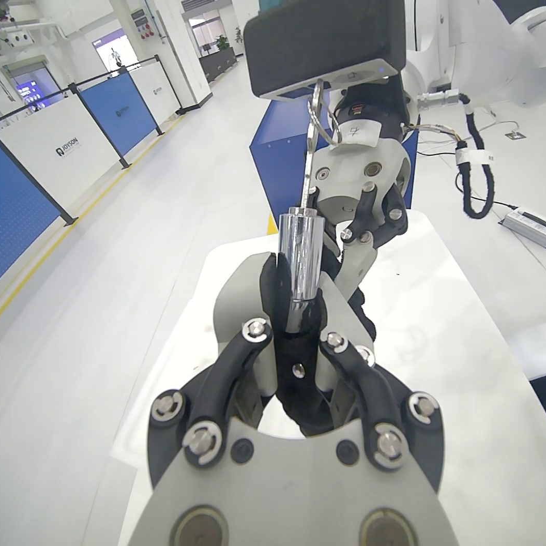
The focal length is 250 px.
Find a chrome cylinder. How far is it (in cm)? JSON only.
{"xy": [301, 228], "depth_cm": 10.5}
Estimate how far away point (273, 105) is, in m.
0.901
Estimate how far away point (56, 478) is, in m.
0.936
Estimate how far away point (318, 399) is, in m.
0.110
